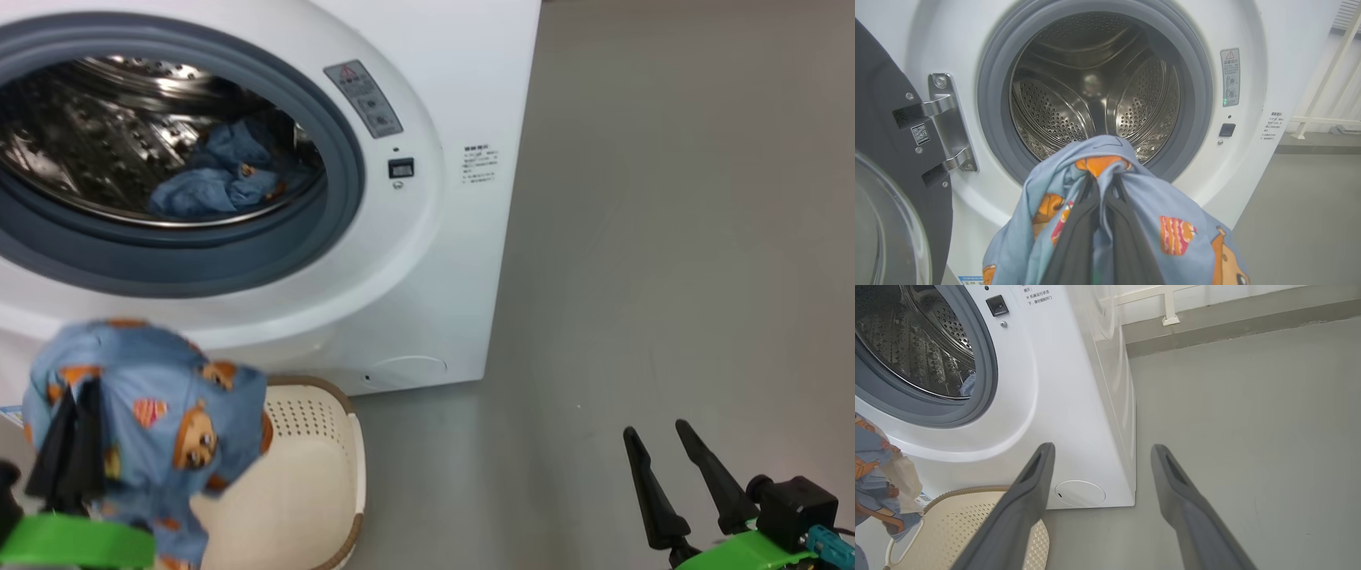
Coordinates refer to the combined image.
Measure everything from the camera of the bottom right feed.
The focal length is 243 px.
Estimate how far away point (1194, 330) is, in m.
0.948
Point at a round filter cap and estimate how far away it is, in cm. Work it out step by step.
Pixel: (1079, 492)
Edges: (1055, 493), (1104, 493)
Apparent size = 1104 − 1055 = 49 px
Physical size ≈ 10.7 cm
Distance from the camera = focal length × physical size / apparent size = 243 × 10.7 / 49 = 53.1 cm
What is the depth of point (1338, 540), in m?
0.378
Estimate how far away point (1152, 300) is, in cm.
105.7
